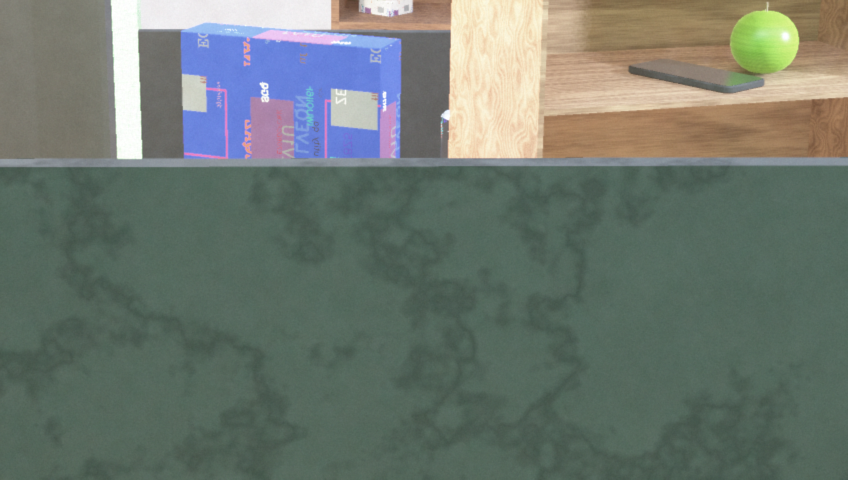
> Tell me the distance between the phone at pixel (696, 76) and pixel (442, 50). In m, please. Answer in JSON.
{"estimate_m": 0.73}
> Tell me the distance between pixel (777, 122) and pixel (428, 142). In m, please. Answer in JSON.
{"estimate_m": 0.62}
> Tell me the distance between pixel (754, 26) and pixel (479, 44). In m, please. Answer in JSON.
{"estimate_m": 0.30}
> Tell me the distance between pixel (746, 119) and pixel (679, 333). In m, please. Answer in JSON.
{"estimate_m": 1.01}
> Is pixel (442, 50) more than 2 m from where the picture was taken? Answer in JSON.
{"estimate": true}
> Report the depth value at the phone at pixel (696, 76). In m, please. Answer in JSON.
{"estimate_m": 1.80}
